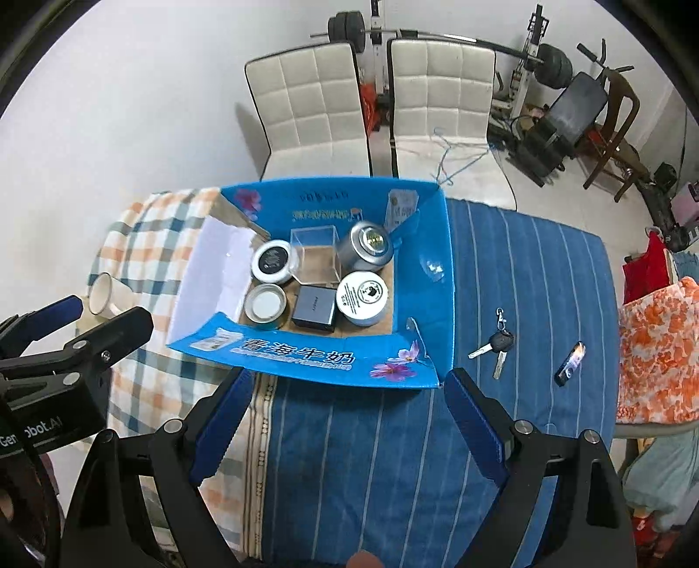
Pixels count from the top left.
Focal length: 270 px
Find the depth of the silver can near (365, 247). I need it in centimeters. 34.2 centimeters
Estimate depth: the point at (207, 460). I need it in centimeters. 6.7 centimeters
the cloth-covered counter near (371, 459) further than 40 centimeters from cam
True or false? false
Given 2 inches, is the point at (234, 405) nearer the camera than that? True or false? false
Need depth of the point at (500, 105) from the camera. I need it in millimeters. 1370 millimeters
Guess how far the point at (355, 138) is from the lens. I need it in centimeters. 92.9 centimeters
